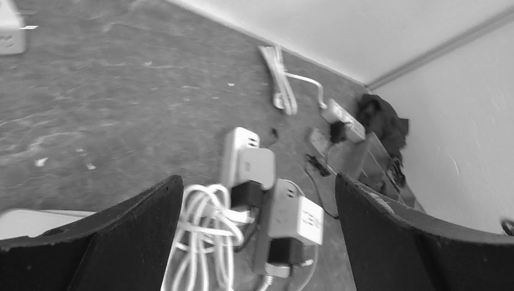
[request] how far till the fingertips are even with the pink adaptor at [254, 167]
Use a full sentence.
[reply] For the fingertips to be even with the pink adaptor at [254, 167], the arm must advance 15.5cm.
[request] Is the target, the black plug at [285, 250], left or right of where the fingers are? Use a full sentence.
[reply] Aligning the TCP with the black plug at [285, 250] requires a shift to the right.
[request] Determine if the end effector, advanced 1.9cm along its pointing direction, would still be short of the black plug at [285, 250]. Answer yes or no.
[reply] yes
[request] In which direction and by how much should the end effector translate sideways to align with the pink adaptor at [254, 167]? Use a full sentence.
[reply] The horizontal offset in the image from the tool tip to the pink adaptor at [254, 167] is 0.7cm to the left.
